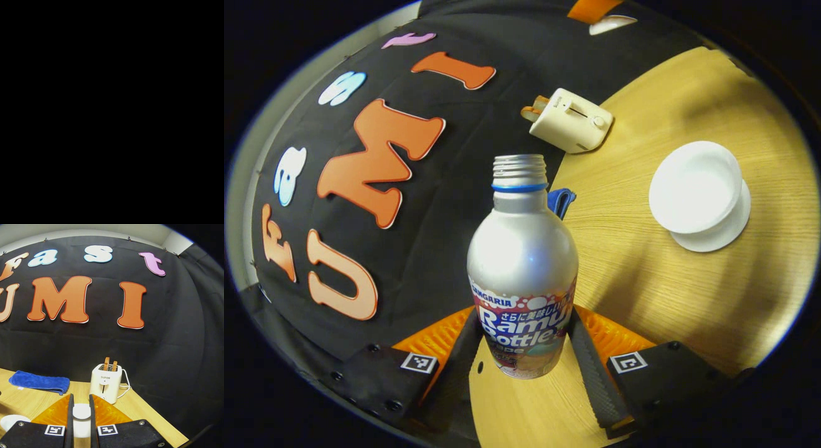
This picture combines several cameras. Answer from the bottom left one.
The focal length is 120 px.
(1) Which is nearer in depth, the spot at [121, 301] or the spot at [104, 369]?
Solution: spot at [104, 369]
(2) please estimate depth for the spot at [163, 366]
In inches, please. Just the number.
Solution: 23.7
(3) How far apart, point to point, are the spot at [104, 369] and the spot at [60, 371]? In inches, please. Just the number.
Solution: 11.4
